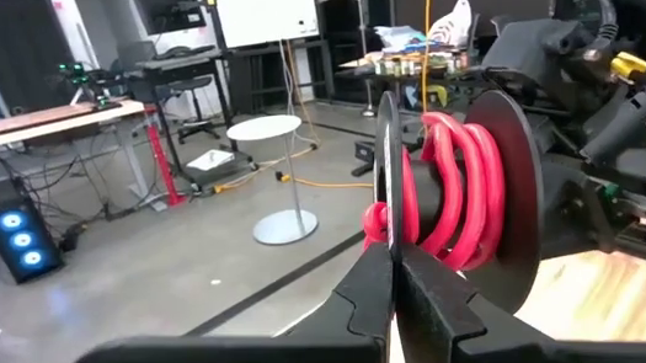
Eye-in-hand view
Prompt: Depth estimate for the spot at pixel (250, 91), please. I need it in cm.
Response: 477.7 cm

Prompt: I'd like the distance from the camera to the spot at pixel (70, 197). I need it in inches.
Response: 128.8 in

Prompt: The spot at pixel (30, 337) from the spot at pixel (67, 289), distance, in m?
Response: 0.361 m

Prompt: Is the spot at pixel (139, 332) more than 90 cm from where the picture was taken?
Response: yes

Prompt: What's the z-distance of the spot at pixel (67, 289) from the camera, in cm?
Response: 223.0 cm

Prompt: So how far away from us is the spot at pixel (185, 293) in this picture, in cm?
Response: 203.0 cm

